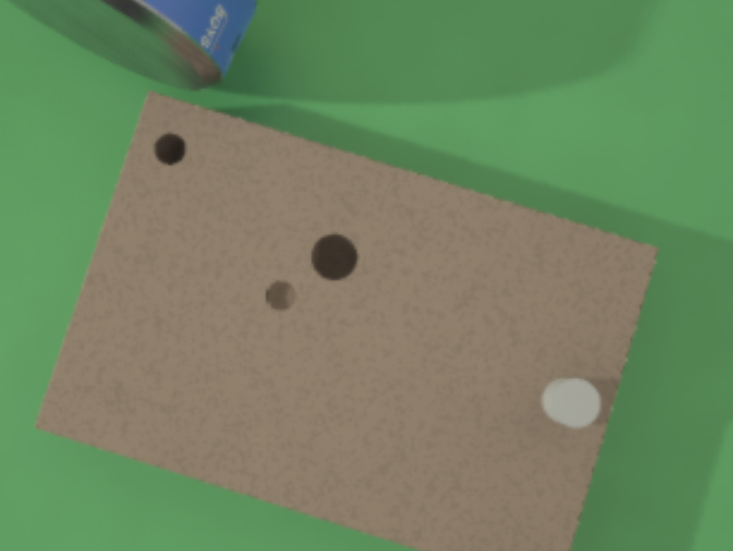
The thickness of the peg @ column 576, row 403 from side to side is 1.5 cm.
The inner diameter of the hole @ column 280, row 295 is 1.0 cm.
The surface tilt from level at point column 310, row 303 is 0°.
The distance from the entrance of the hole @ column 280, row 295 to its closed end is 0.3 cm.
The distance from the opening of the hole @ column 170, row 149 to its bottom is 2.0 cm.
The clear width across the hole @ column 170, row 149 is 1.1 cm.
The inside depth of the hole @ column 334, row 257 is 1.9 cm.
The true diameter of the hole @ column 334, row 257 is 1.5 cm.
